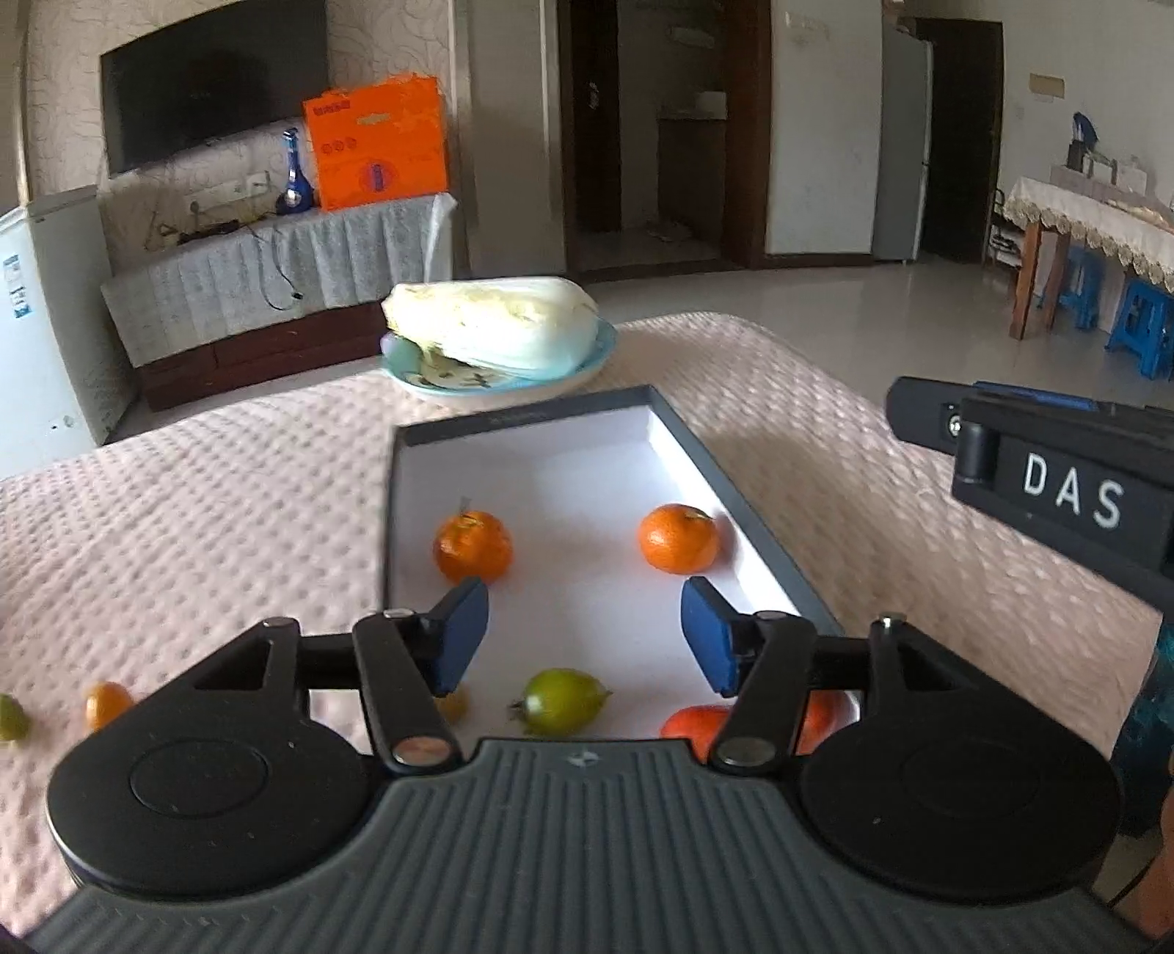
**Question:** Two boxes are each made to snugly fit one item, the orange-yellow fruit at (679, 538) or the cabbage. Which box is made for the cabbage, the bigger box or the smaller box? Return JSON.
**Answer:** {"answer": "the bigger box"}

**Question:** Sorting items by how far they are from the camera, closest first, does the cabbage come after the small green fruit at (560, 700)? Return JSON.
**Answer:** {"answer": "yes"}

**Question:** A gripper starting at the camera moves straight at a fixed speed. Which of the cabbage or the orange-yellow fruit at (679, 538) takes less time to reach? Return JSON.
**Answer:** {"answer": "the orange-yellow fruit"}

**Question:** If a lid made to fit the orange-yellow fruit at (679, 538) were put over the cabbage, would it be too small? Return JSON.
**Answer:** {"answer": "yes"}

